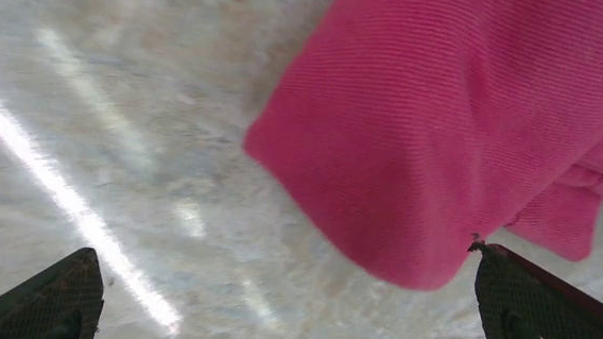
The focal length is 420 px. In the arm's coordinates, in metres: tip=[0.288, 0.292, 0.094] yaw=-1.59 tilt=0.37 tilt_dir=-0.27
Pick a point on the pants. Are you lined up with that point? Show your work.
Pants: pixel (447, 96)
Going straight down, the gripper lands at: (267, 178)
Error right in the picture ≈ 0.043 m
Error up in the picture ≈ 0.038 m
Picture right, in the arm's axes = (cos(yaw), sin(yaw)) = (cos(-1.59), sin(-1.59)) = (-0.019, -1.000)
Picture up, in the arm's axes = (-sin(yaw), cos(yaw)) = (1.000, -0.019)
Move = error right · picture right + error up · picture up = 0.043 · (-0.019, -1.000) + 0.038 · (1.000, -0.019) = (0.037, -0.044) m
Goal = tip + move = (0.288, 0.292) + (0.037, -0.044) = (0.325, 0.248) m
Length of the move = √(0.037² + (-0.044)²) = 0.057 m
Lined up (within 0.02 m)? 0.057 ≥ 0.02, so no
